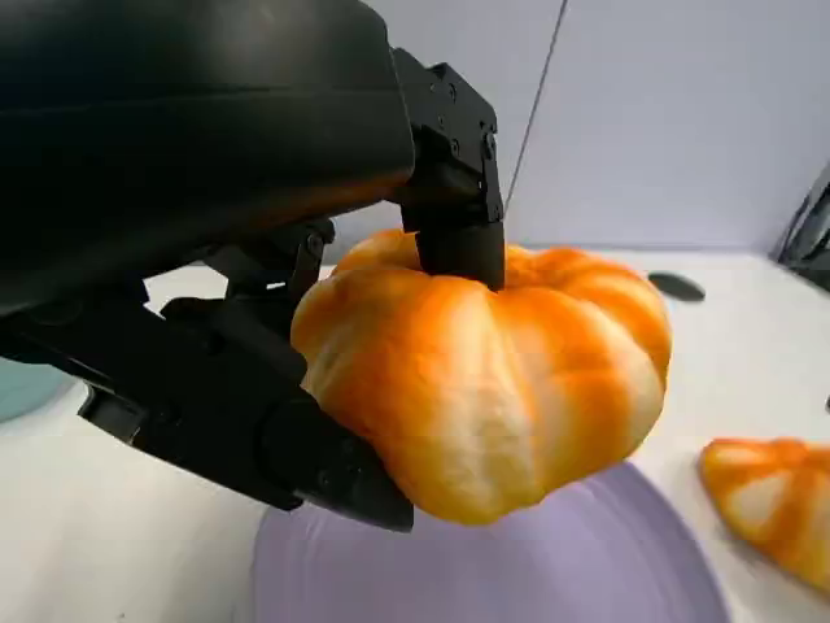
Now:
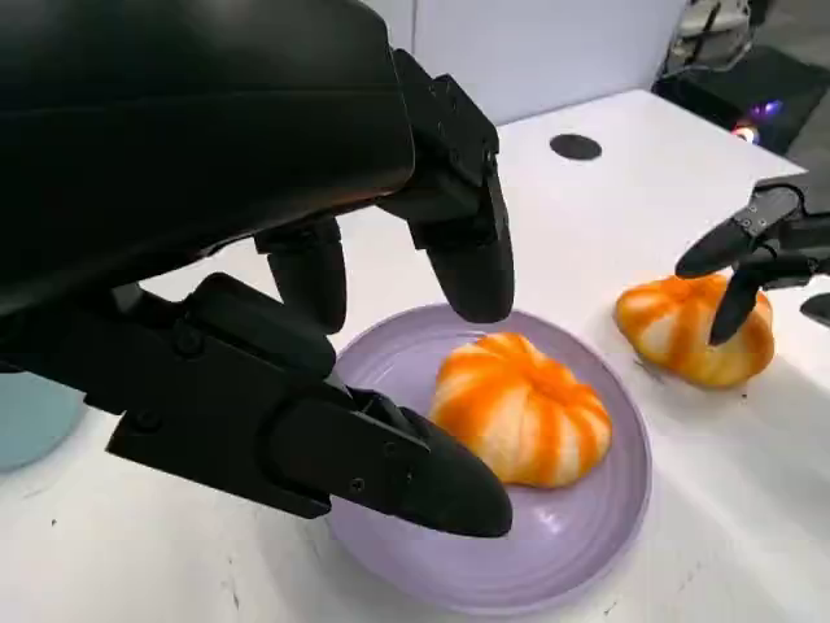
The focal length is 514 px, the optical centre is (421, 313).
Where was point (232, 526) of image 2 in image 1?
[149, 573]
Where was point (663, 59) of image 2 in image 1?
[784, 229]
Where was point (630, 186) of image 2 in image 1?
[734, 338]
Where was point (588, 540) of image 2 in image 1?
out of view
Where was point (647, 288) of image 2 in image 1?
[746, 442]
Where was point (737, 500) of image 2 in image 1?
out of view
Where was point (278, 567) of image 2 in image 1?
out of view
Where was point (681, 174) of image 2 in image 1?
[796, 341]
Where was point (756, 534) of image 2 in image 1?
out of view
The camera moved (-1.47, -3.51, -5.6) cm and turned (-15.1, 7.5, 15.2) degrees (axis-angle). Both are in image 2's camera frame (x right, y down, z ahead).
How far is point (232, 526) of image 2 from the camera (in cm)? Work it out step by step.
Match in image 1: (149, 573)
Lens distortion: small
Corrected for the turn = (149, 573) rotated by (15.1, -7.5, -15.2) degrees = (153, 498)
Parallax in x = 153 - 232 = -79 px
Pixels from centre = 153 - 421 = -268 px
Depth = (focal length * move right - pixels from centre * move ahead) / parallax = (514 * (-1.47) - (-268) * (-5.6)) / (-79) = (-755.58 - 1500.8) / (-79) = -2256.38 / (-79) = 28.6 cm
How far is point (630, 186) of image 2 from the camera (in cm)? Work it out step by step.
Match in image 1: (734, 338)
Lens distortion: small
Corrected for the turn = (734, 338) rotated by (15.1, -7.5, -15.2) degrees = (637, 132)
Parallax in y = 132 - 186 = -54 px
Pixels from centre = 132 - 313 = -181 px
Depth = (focal length * move down - pixels from centre * move ahead) / parallax = (514 * (-3.51) - (-181) * (-5.6)) / (-54) = (-1804.14 - 1013.6) / (-54) = -2817.74 / (-54) = 52.2 cm
